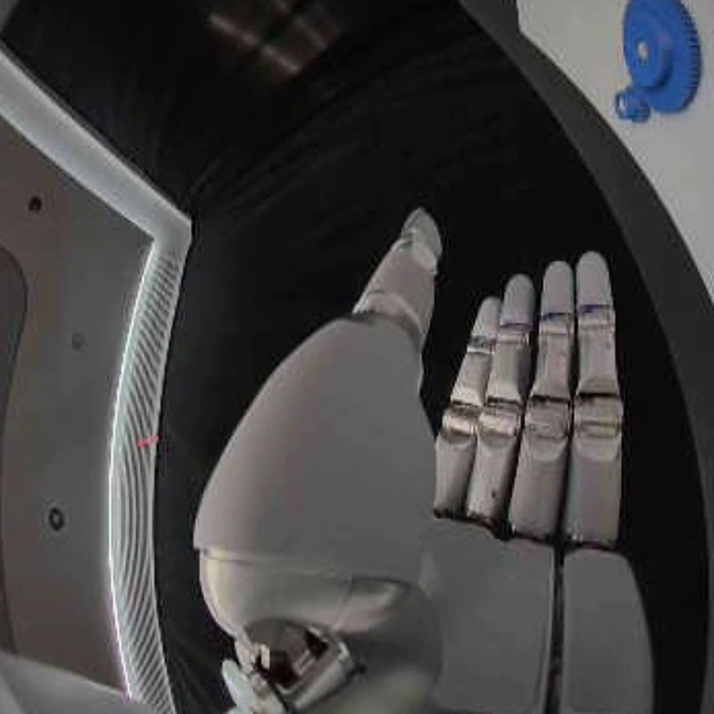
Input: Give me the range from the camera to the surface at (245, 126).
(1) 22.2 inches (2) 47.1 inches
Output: 2
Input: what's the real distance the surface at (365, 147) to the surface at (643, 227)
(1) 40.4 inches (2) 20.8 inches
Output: 1
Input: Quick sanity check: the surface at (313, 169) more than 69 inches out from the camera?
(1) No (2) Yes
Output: 1
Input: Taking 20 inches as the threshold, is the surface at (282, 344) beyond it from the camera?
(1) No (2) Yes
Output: 2
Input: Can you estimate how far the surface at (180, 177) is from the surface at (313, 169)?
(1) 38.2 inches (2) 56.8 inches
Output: 1
